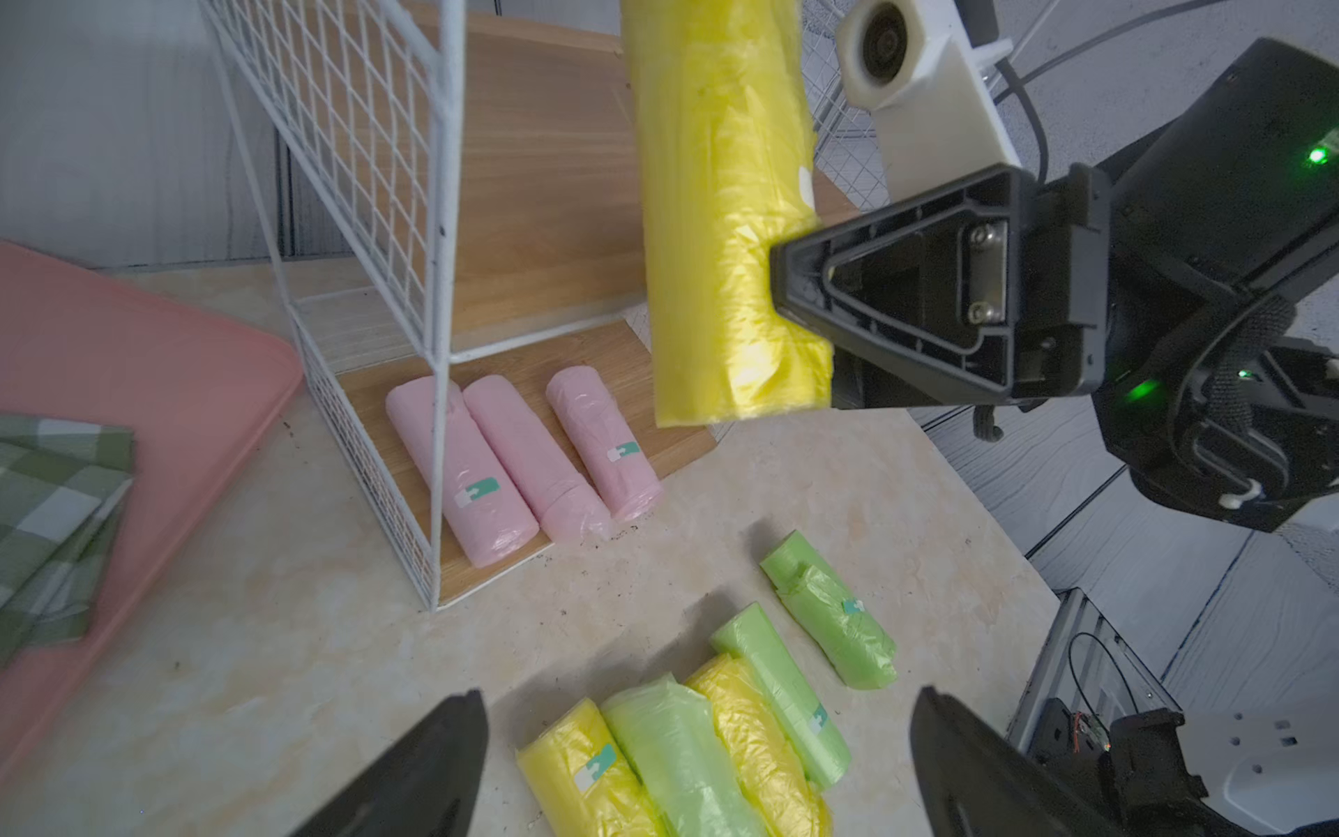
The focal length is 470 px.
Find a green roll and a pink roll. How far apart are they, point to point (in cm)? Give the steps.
Green roll: pixel (746, 637), depth ~ 36.5 cm
Pink roll: pixel (569, 510), depth ~ 33.0 cm
Gap in the image plane ~ 16.1 cm
Depth gap = 36.5 - 33.0 = 3.5 cm
Total distance = sqrt(gap in the image plane**2 + depth gap**2) = sqrt(16.1**2 + 3.5**2) = 16.5 cm
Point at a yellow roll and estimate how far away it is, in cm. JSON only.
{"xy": [769, 768], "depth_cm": 31.6}
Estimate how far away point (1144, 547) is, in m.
0.608
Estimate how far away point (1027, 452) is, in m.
0.669
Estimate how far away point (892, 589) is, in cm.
51.5
